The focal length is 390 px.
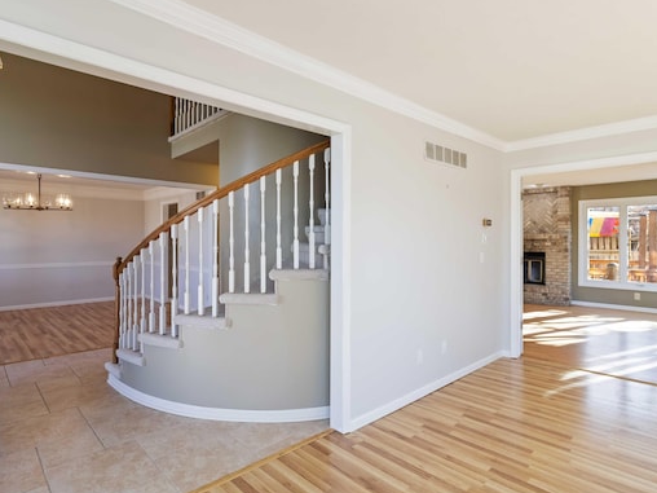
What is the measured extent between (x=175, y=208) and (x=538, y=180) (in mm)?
6924

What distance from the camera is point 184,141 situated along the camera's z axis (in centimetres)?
567

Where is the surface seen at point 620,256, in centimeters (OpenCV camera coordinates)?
(568, 21, 809)

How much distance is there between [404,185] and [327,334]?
4.50 feet

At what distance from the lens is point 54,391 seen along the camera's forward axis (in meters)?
3.43

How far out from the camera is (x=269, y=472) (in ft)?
7.48

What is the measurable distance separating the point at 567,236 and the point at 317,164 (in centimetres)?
622

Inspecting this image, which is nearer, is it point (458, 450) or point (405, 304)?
point (458, 450)

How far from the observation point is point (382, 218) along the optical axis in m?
3.08

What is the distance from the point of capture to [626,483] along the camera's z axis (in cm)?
231

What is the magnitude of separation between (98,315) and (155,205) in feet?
9.23

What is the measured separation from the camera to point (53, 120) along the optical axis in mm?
4691

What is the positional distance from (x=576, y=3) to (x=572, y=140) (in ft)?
8.93

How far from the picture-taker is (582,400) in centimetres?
349

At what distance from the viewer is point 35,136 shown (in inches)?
178

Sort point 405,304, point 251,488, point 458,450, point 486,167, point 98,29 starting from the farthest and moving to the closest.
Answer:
point 486,167 > point 405,304 > point 458,450 > point 251,488 > point 98,29

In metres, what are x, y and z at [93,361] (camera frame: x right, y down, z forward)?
(-2.72, 1.33, 4.31)

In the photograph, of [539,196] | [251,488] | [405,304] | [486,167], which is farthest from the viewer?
[539,196]

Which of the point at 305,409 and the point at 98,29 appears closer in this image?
the point at 98,29

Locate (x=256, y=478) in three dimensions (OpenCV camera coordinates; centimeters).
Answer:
(-42, 134, 223)

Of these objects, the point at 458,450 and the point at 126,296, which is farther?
the point at 126,296

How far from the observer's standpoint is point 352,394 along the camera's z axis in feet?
9.30

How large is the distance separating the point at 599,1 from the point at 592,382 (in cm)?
340
